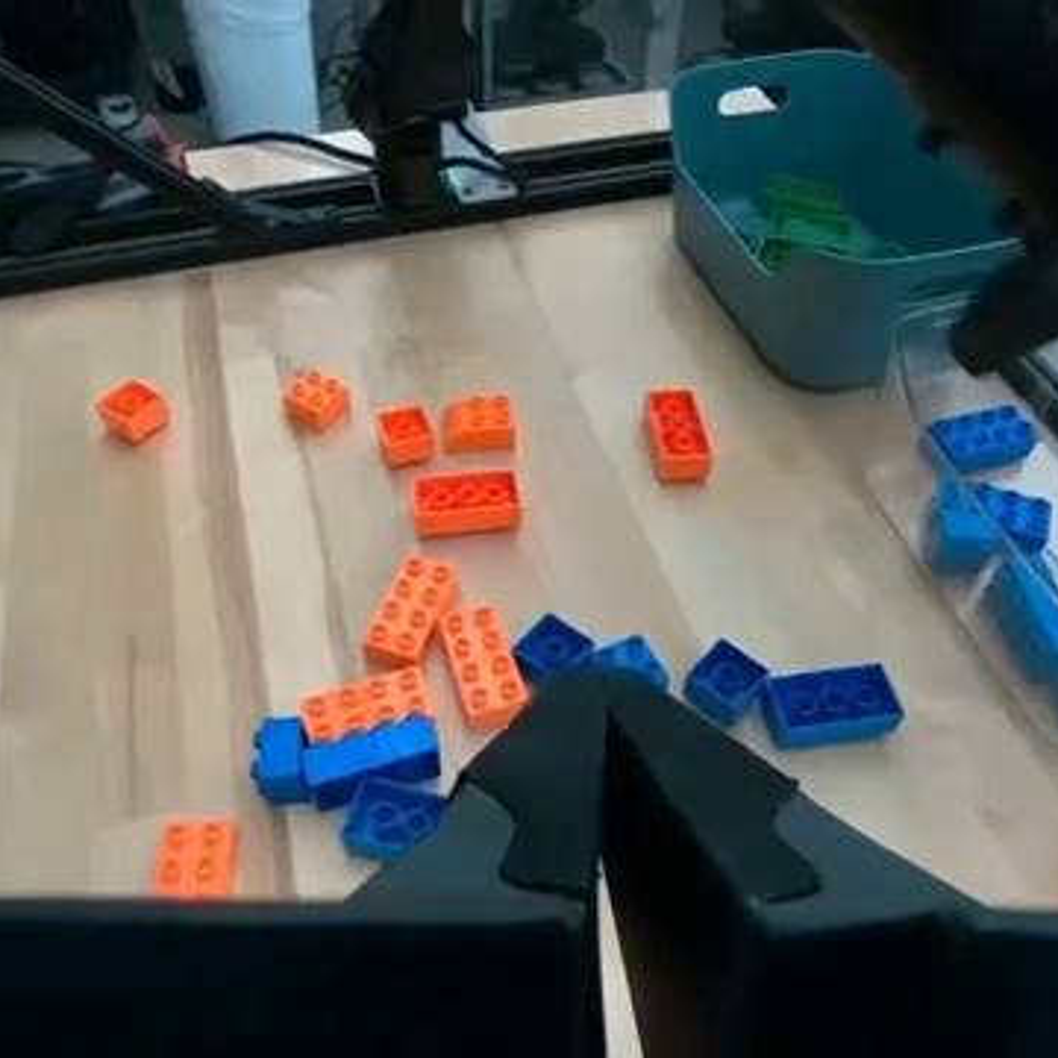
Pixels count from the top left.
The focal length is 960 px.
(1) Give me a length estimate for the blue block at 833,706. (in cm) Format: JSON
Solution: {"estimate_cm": 6.8}
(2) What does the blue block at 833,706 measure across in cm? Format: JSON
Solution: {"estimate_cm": 3.5}
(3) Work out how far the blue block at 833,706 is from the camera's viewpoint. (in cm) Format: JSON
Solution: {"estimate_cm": 48.3}
